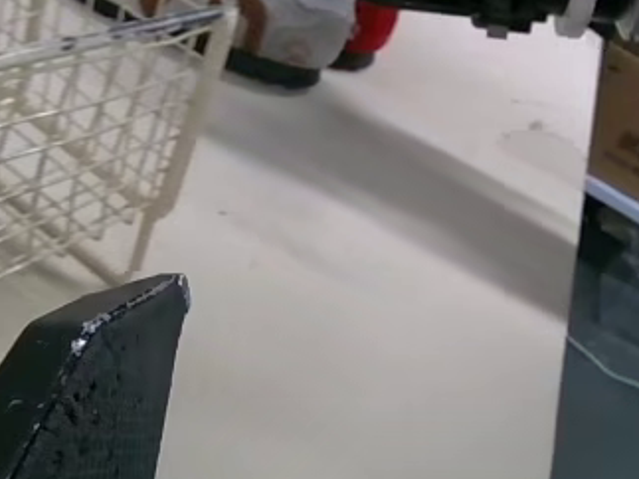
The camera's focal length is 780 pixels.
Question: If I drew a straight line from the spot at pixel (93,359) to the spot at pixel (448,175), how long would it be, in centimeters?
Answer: 32.5 centimeters

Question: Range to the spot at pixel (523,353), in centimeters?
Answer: 30.5 centimeters

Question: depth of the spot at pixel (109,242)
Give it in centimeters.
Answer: 26.2 centimeters

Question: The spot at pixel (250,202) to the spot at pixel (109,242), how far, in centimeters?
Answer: 6.7 centimeters

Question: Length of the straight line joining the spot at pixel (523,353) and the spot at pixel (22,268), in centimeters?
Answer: 18.5 centimeters

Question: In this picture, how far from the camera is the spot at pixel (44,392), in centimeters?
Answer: 6.8 centimeters

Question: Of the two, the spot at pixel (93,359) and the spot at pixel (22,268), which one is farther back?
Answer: the spot at pixel (22,268)

